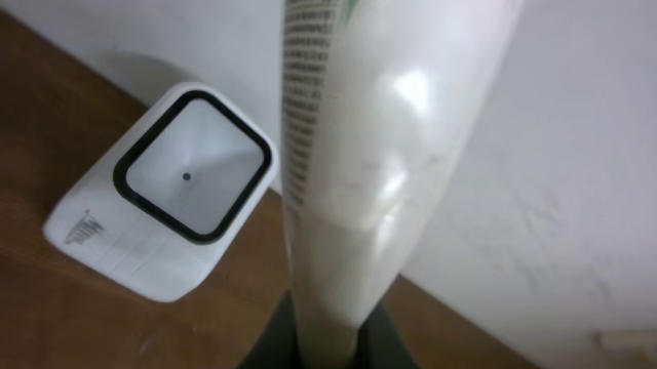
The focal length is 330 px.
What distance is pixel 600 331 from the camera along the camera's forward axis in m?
0.466

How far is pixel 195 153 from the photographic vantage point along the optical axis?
0.220 metres

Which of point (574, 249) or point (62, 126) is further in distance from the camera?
point (574, 249)

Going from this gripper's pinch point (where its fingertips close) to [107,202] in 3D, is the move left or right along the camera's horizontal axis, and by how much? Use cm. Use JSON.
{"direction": "left", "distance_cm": 12.2}

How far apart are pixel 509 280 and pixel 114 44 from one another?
1.561 feet

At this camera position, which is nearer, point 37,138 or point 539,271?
point 37,138

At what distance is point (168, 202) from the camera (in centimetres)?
20.5

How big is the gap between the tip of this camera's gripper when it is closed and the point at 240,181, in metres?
0.156

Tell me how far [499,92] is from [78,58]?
32.1 centimetres

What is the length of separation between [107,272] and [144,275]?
2.5 centimetres

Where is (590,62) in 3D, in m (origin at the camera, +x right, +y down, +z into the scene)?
(0.161, -0.074, 0.200)

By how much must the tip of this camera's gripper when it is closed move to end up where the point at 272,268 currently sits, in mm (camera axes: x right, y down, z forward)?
(-50, 45, 219)

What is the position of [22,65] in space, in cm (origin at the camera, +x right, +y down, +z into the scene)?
(-22.2, -8.7, 24.2)

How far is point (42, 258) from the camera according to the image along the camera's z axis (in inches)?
8.10

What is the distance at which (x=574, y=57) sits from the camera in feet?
0.655

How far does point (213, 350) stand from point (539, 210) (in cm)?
30.6

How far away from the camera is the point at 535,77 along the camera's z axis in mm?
213

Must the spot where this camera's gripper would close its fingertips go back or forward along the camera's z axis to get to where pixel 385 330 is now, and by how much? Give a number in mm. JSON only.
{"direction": "back", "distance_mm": 31}

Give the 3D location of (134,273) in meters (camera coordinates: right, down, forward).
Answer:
(-0.124, 0.059, 0.216)

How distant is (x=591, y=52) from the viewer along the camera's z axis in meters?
0.196

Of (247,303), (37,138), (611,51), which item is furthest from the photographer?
(247,303)

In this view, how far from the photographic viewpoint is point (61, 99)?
249 millimetres

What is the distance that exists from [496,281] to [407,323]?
12.5 centimetres

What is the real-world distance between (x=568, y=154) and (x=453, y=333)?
12.41 inches

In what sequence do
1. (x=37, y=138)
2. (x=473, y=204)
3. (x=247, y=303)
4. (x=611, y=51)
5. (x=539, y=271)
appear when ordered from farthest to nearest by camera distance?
(x=539, y=271) > (x=473, y=204) > (x=247, y=303) > (x=37, y=138) > (x=611, y=51)

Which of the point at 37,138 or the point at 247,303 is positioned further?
the point at 247,303

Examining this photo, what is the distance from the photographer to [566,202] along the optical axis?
0.292 meters
